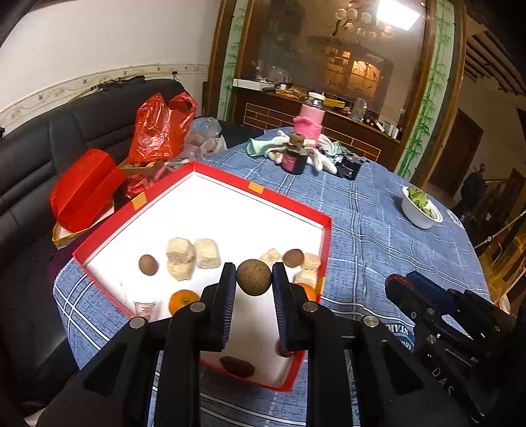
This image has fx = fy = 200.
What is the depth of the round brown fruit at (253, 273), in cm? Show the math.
True size ~ 2.2 cm
Endpoints: (253, 259), (253, 296)
Size in the image = 296 - 259 = 37 px
Depth = focal length * true size / size in the image = 200 * 2.2 / 37 = 11.9 cm
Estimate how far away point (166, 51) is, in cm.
102.4
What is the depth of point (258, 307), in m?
0.200
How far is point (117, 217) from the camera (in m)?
0.217
